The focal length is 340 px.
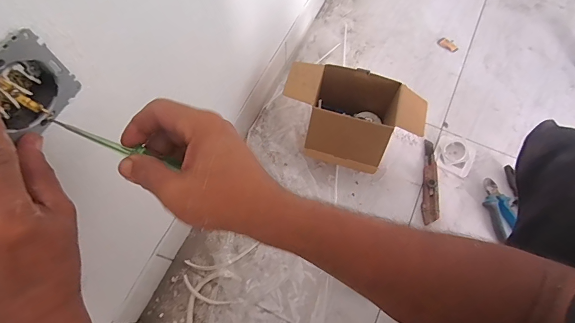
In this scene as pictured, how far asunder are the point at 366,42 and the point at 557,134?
1.887ft

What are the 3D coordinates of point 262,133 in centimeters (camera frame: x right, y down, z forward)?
(-5.4, -6.0, 74.5)

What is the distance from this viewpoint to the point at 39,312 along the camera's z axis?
213 mm

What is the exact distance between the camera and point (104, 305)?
523 millimetres

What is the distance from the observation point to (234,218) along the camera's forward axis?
0.755 ft

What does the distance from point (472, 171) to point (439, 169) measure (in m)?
0.071

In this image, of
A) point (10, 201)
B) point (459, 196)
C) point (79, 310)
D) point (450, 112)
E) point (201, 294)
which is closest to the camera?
point (10, 201)

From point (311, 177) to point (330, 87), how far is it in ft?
0.609

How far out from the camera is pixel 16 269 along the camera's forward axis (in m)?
0.202

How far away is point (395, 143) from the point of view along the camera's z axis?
2.446 ft

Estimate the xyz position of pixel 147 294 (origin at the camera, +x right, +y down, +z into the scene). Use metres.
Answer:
(-0.249, 0.236, 0.605)

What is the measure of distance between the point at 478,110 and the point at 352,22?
0.376 metres

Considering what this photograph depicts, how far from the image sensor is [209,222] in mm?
229

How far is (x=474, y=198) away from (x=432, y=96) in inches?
9.92

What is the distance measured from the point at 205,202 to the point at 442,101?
2.382 ft

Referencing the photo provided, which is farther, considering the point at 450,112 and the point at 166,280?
the point at 450,112

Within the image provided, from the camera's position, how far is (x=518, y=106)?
78.7cm

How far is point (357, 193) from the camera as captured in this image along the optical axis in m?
0.689

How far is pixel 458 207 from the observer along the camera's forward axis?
2.254ft

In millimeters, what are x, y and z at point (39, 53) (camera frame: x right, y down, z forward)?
(-169, -73, 231)

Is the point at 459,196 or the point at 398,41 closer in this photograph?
the point at 459,196

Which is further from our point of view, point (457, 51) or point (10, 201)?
point (457, 51)

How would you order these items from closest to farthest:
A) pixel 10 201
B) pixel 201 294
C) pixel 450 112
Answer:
pixel 10 201
pixel 201 294
pixel 450 112
